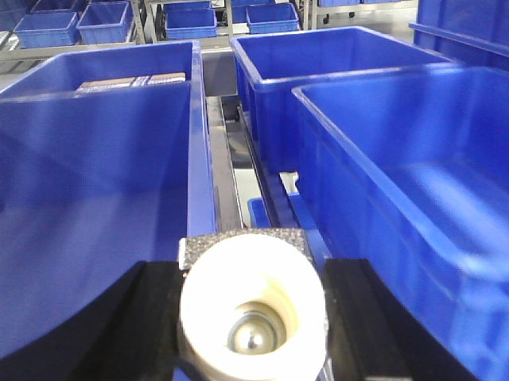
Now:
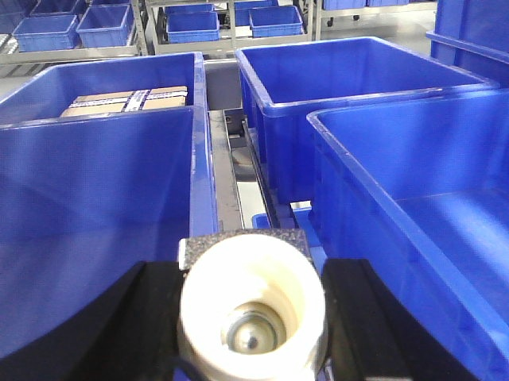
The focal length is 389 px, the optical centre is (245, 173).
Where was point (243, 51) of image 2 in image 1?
[238, 40]
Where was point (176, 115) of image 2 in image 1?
[175, 89]
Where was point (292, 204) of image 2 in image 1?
[280, 173]
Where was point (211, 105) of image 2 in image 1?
[208, 91]
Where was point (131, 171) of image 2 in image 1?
[135, 141]
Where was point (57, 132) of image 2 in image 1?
[69, 103]
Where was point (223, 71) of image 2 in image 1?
[219, 59]
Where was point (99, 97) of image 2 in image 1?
[103, 82]
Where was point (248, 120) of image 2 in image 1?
[242, 103]
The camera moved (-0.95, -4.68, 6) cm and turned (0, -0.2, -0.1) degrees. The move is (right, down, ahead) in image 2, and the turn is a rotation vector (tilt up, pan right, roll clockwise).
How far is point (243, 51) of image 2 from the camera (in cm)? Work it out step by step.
In image 1: (238, 40)
Lens distortion: small
Without the rotation = (238, 40) rotated by (0, 0.2, 0.1) degrees = (240, 40)
Shift in y = 40 - 51 = -11 px
Pixels from centre = 40 - 173 = -133 px
Depth = (focal length × move down - pixels from centre × move ahead) / shift = (389 × (-4.68) - (-133) × 6) / (-11) = (-1820.52 - (-798)) / (-11) = -1022.52 / (-11) = 93.0 cm
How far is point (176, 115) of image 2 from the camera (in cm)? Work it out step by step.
In image 1: (175, 89)
Lens distortion: small
Without the rotation = (175, 89) rotated by (0, 0.2, 0.1) degrees = (177, 89)
Shift in y = 89 - 115 = -26 px
Pixels from centre = 89 - 173 = -84 px
Depth = (focal length × move down - pixels from centre × move ahead) / shift = (389 × (-4.68) - (-84) × 6) / (-26) = (-1820.52 - (-504)) / (-26) = -1316.52 / (-26) = 50.6 cm
